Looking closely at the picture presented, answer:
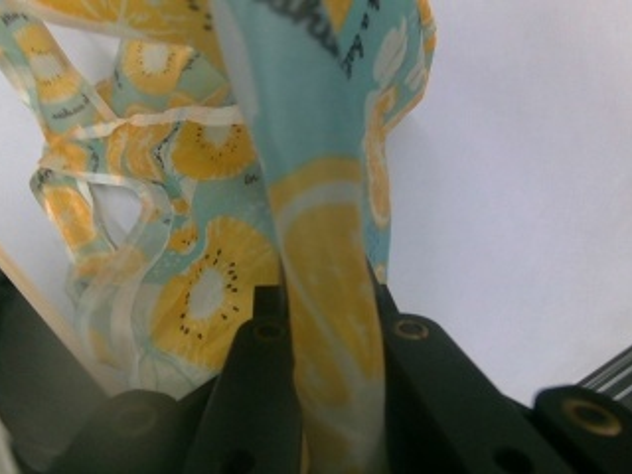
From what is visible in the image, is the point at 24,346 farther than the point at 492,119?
Yes

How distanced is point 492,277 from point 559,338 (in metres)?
0.071

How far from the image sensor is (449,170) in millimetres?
319

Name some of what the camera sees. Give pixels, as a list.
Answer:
- bag [186, 198]
- lemon cloth [334, 334]

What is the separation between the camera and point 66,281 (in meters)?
0.310

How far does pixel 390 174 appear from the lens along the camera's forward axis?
1.042 feet

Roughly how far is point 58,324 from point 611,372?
425 mm

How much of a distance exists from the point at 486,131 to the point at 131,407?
1.029 feet

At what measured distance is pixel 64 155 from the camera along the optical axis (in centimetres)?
29.2

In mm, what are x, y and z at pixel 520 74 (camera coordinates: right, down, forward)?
(142, -114, 313)

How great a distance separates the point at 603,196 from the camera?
1.078 ft

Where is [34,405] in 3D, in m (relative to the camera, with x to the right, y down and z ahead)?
(-0.297, 0.179, 0.426)

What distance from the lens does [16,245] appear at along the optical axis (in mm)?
306

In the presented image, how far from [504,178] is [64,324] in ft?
1.144

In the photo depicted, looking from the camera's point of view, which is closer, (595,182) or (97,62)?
(97,62)

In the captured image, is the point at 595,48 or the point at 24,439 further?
the point at 24,439

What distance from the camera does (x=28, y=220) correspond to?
0.304 metres

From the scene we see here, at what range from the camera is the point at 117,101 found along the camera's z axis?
0.288 m
